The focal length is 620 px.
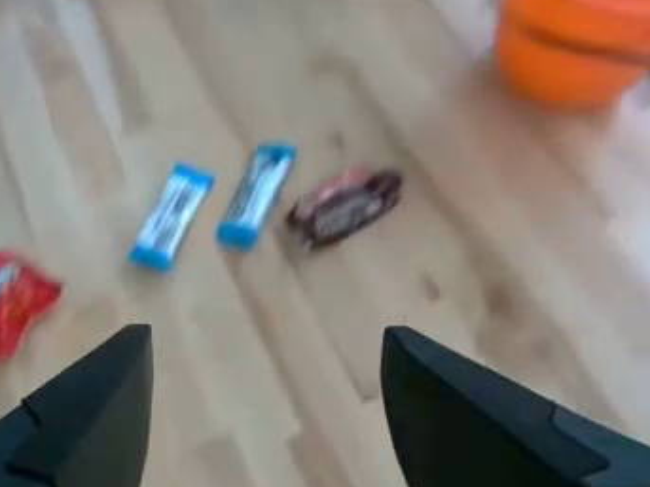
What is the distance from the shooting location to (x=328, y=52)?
55.8 centimetres

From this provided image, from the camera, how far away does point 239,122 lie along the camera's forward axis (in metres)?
0.521

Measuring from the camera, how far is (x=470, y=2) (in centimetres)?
58.9

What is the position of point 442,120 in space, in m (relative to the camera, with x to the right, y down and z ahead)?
(0.093, -0.101, 0.527)

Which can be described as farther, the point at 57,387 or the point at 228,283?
the point at 228,283

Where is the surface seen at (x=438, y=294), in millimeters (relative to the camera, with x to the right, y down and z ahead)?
(79, 37, 458)

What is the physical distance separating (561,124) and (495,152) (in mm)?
61

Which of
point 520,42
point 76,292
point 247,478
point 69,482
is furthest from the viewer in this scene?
point 520,42

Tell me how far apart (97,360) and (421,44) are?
53.1 centimetres

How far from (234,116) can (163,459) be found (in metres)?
0.285

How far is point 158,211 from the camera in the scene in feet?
1.526

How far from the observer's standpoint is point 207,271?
1.502 feet

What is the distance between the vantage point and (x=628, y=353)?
17.50 inches

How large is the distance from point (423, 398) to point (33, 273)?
417mm

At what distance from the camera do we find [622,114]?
535mm

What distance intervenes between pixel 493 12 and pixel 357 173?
0.220 metres

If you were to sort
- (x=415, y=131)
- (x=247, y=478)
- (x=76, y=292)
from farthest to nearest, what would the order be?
(x=415, y=131)
(x=76, y=292)
(x=247, y=478)

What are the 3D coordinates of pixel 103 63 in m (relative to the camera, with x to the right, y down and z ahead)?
(-0.205, -0.167, 0.548)

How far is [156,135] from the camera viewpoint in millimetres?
513

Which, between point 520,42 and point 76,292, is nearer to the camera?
point 76,292

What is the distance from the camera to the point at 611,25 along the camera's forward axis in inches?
16.53

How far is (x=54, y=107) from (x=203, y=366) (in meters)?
0.280
